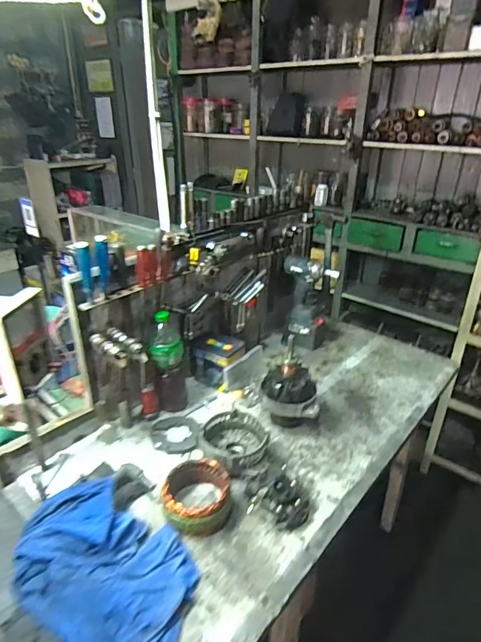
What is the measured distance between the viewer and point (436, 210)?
1920mm

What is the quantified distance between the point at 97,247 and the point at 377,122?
5.904ft

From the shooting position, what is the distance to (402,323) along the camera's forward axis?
7.305ft

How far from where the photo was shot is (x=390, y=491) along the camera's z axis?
62.23 inches

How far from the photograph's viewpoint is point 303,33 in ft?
6.98

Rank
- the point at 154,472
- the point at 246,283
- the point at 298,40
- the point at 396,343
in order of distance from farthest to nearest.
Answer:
1. the point at 298,40
2. the point at 396,343
3. the point at 246,283
4. the point at 154,472

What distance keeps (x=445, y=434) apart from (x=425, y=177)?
1263mm

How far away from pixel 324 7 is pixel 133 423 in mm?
2145

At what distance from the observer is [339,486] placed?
88.7 cm

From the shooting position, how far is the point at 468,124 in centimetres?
182.3

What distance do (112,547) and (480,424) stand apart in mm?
1768

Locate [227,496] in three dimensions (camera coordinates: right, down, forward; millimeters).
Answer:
(-26, 341, 805)

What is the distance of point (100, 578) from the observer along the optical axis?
68.8 centimetres

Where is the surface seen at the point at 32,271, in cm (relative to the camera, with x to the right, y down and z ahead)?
(-103.2, -24.4, 205.7)

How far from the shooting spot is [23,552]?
0.70m

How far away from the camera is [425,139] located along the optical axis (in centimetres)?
188.6

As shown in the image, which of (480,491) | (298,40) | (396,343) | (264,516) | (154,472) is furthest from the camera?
(298,40)

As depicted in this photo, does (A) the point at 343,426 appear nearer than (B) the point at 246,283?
Yes

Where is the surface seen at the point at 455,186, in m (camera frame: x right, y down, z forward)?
(1.036, -0.646, 1.996)

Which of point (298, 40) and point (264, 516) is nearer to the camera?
point (264, 516)

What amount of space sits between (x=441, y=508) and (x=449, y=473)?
0.529 feet

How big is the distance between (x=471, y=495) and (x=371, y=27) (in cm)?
207.3

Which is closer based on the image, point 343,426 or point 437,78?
point 343,426
